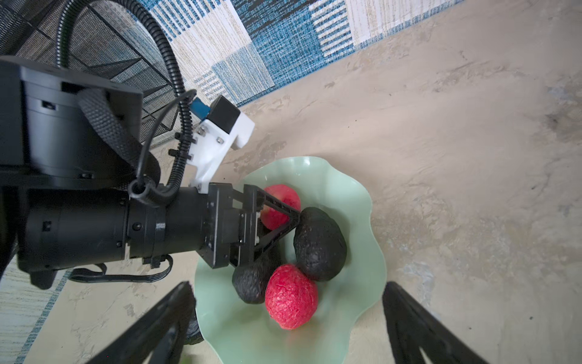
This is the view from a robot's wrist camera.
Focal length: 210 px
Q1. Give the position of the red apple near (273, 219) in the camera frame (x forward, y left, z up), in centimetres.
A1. 24.7, 1.7, -4.5

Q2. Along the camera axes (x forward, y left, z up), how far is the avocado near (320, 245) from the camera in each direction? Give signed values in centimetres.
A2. 20.8, -3.3, -6.3

